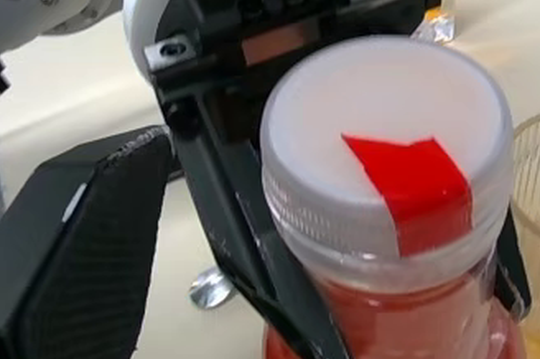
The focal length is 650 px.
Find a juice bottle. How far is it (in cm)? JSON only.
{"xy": [386, 177], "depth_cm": 8.4}
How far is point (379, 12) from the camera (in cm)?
15.1
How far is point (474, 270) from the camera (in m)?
0.096
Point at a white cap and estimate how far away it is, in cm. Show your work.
Location: (386, 89)
Opposite edges: (264, 163), (511, 163)
Size in the image = 511 - 264 = 247 px
Actual size: about 3.4 cm
Distance from the camera = focal length * actual size / size in the image = 650 * 3.4 / 247 = 8.9 cm
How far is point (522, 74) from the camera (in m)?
0.392
